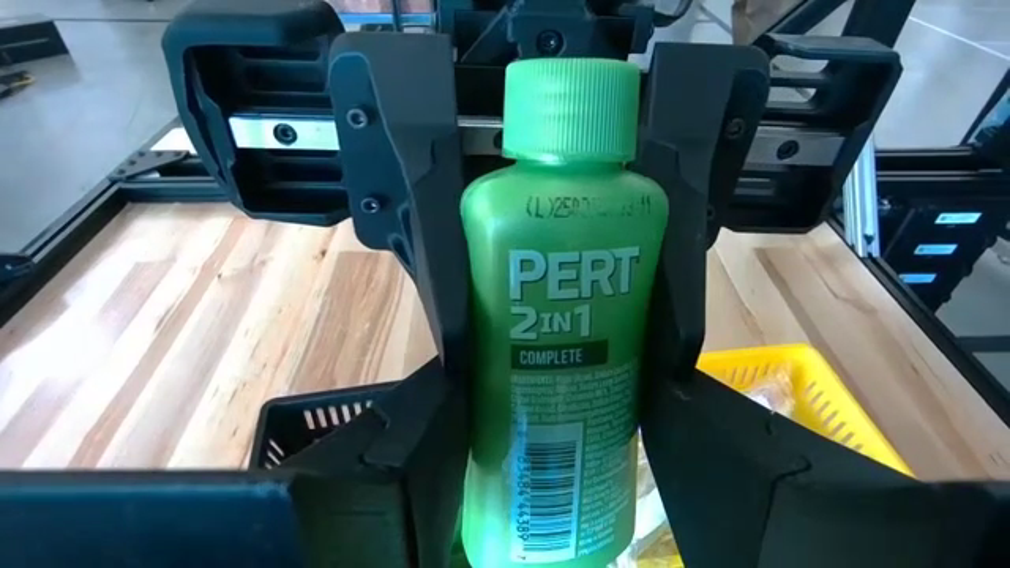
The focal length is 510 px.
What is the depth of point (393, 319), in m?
0.41
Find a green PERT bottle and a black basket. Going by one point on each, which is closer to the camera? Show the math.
Green PERT bottle: at (562, 213), depth ≈ 8.0 cm
Black basket: at (303, 417), depth ≈ 28.9 cm
Comparison: 8.0 < 28.9
Answer: green PERT bottle
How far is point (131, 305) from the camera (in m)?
0.42
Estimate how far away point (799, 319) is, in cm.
41.2
